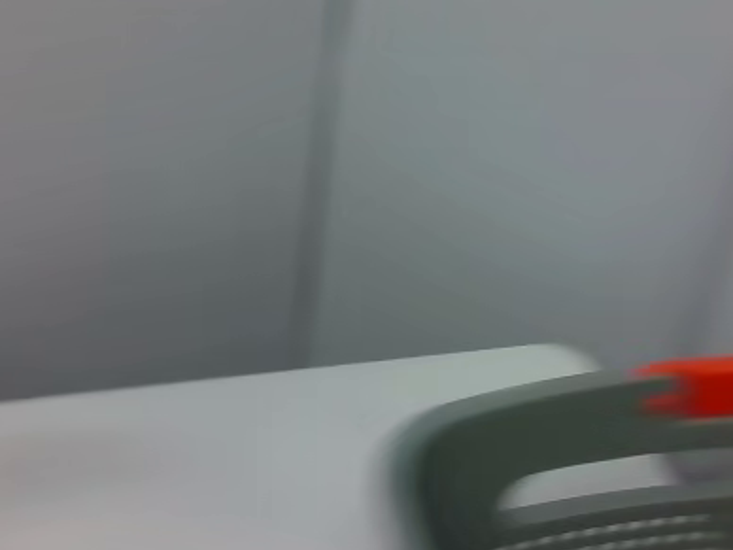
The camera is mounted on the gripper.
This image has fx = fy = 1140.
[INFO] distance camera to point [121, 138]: 70.2 centimetres.
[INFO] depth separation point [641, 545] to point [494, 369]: 26.6 centimetres.
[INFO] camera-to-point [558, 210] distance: 78.3 centimetres.
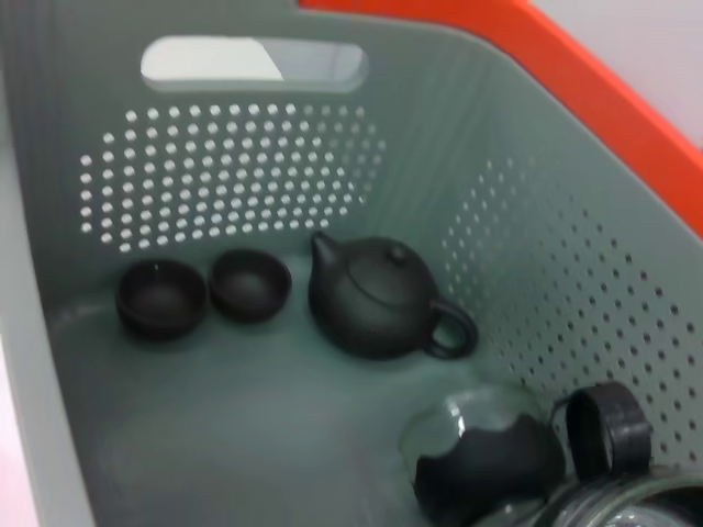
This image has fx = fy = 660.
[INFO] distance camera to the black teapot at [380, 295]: 37.8 centimetres.
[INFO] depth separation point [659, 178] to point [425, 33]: 4.6 centimetres.
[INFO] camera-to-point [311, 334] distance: 40.1 centimetres.
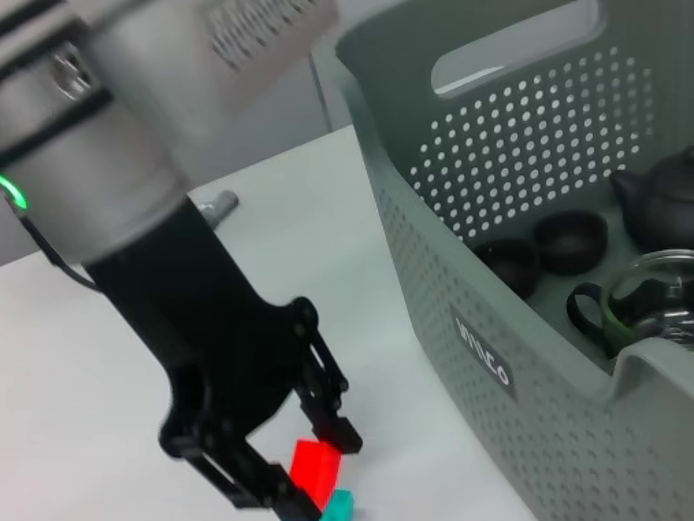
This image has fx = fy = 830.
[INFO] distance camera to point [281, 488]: 34.2 centimetres.
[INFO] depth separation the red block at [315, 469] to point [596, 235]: 14.5 centimetres.
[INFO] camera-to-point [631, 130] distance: 53.2 centimetres.
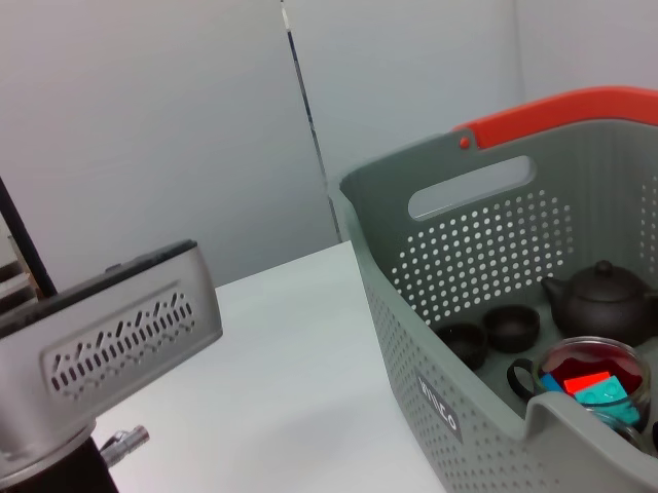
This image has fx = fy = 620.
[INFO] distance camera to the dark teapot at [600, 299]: 49.3 centimetres.
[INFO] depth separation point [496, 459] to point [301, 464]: 17.8 centimetres.
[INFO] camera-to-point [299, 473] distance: 46.6 centimetres.
